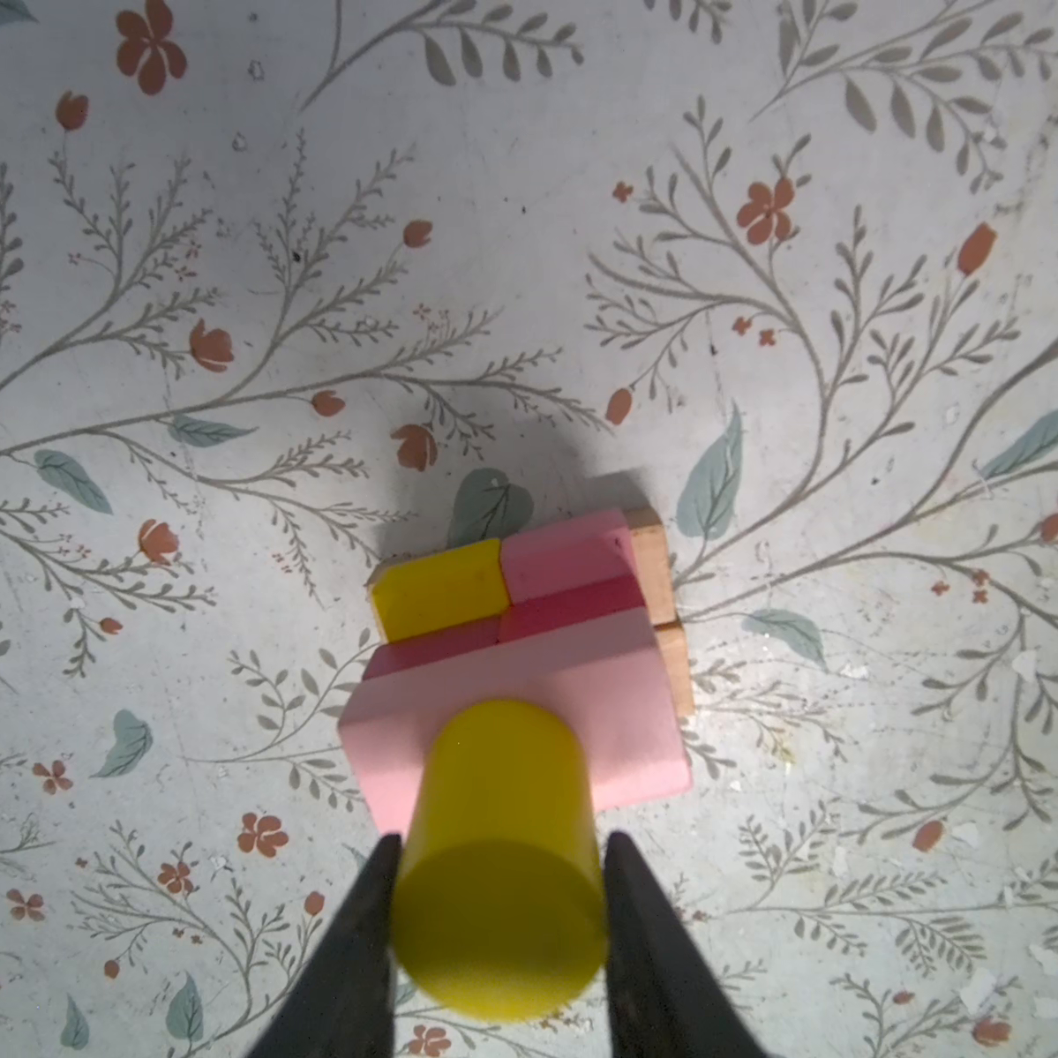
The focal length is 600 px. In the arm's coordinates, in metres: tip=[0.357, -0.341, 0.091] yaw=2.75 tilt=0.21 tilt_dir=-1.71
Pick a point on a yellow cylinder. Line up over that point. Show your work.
Yellow cylinder: at (501, 881)
Where the gripper would land: (496, 874)
Error right in the picture: about 0.001 m
Error up in the picture: about 0.013 m
Picture right, in the arm's axes = (cos(yaw), sin(yaw)) = (cos(2.75), sin(2.75)) = (-0.924, 0.382)
Picture up, in the arm's axes = (-sin(yaw), cos(yaw)) = (-0.382, -0.924)
Move = error right * picture right + error up * picture up = 0.001 * (-0.924, 0.382) + 0.013 * (-0.382, -0.924) = (-0.006, -0.012) m
New position = tip + move = (0.357, -0.341) + (-0.006, -0.012) = (0.351, -0.353) m
Length of the move = sqrt((-0.006)^2 + (-0.012)^2) = 0.013 m
Already lined up (within 0.02 m)? 0.013 < 0.02, so yes
